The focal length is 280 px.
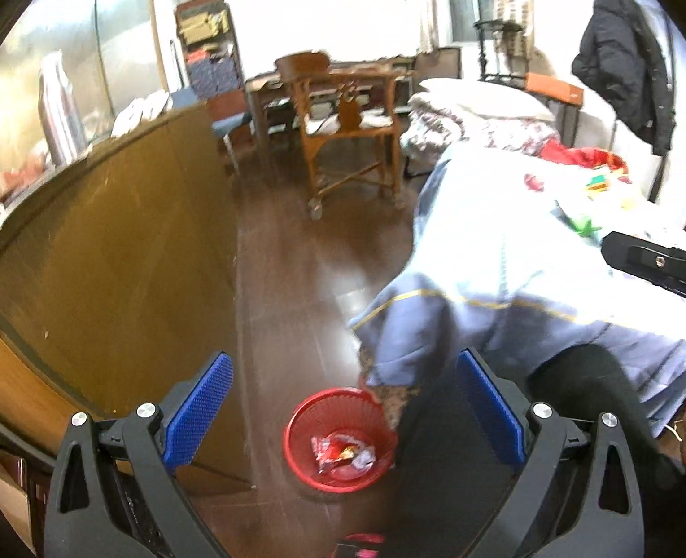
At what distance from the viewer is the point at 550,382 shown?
0.735ft

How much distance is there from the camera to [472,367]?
92 millimetres

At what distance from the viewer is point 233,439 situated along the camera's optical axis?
0.494 metres

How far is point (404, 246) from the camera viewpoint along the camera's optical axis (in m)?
1.124

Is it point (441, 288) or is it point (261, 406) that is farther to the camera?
point (261, 406)

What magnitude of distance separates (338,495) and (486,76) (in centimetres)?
241.3

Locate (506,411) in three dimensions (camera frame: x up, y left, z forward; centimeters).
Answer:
(-4.0, -4.9, 6.5)

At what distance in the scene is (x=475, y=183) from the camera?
419 mm

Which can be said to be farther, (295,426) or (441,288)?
(295,426)

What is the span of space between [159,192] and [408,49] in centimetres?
334.8

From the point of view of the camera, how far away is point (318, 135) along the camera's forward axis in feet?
3.475

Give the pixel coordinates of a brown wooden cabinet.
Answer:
(97, 274)

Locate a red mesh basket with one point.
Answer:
(375, 473)

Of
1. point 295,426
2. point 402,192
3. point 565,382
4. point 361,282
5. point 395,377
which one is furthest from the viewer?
point 402,192

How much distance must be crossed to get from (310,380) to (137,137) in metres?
0.718

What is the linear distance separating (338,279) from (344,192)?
715 mm

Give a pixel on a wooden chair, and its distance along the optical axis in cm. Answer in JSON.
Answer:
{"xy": [348, 135], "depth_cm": 107.1}

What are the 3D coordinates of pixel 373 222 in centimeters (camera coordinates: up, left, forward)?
(26.6, -14.5, 127.8)

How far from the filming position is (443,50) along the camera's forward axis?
1.968m

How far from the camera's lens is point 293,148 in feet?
7.826
